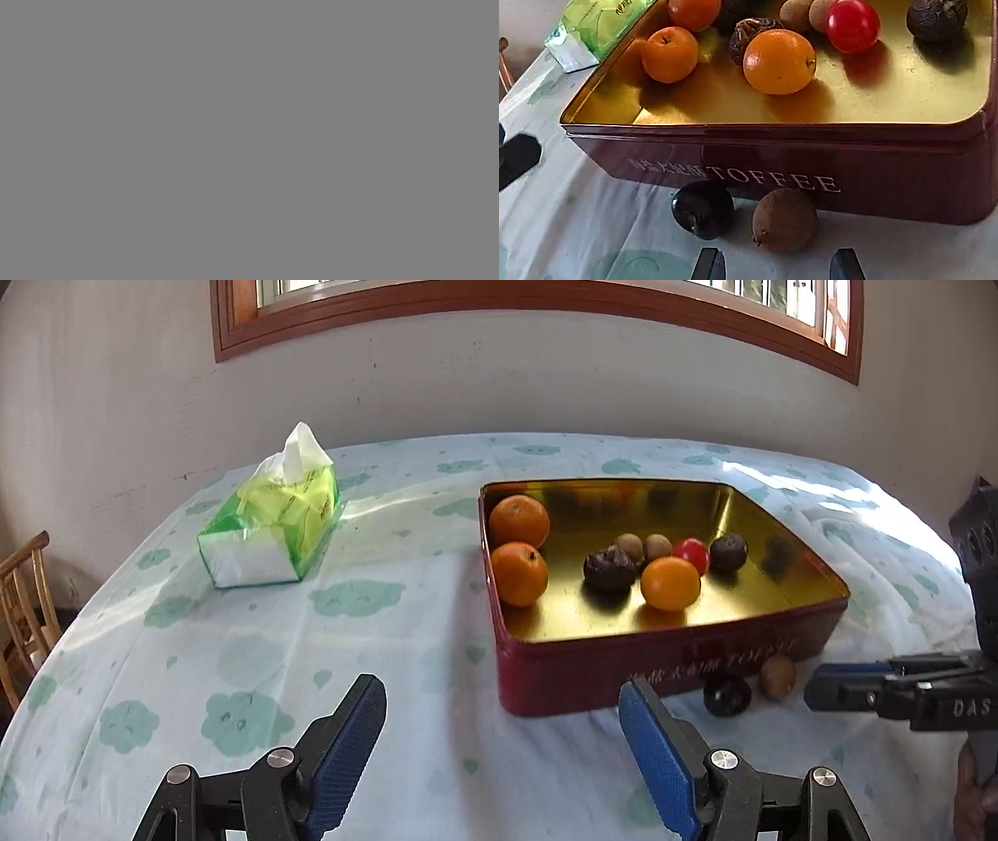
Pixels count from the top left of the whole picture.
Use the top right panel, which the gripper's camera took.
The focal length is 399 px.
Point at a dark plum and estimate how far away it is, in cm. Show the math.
Pixel: (704, 209)
Opposite edges: (671, 210), (735, 210)
Apparent span = 735 − 671 = 64 px
Actual span ≈ 2.8 cm
Depth = focal length × actual span / apparent span = 399 × 2.8 / 64 = 17.5 cm
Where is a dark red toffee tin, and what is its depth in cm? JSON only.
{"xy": [906, 172], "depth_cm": 11.7}
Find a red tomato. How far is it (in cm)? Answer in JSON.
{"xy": [853, 25], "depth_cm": 19.6}
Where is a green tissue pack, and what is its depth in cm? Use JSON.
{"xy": [606, 11], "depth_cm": 38.7}
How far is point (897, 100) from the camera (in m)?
0.179
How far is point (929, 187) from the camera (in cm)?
11.8
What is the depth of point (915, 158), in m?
0.110
